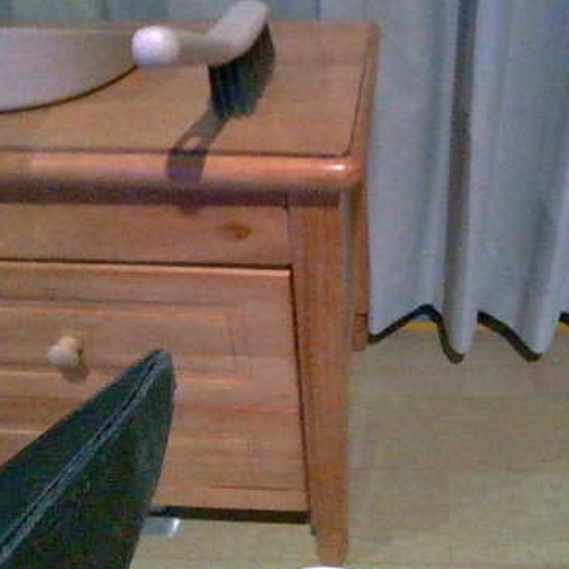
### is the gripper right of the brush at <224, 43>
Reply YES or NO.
YES

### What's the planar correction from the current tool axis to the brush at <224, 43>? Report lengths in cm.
11.2 to the left, 3.5 down

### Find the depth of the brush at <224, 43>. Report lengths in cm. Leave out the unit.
43.7

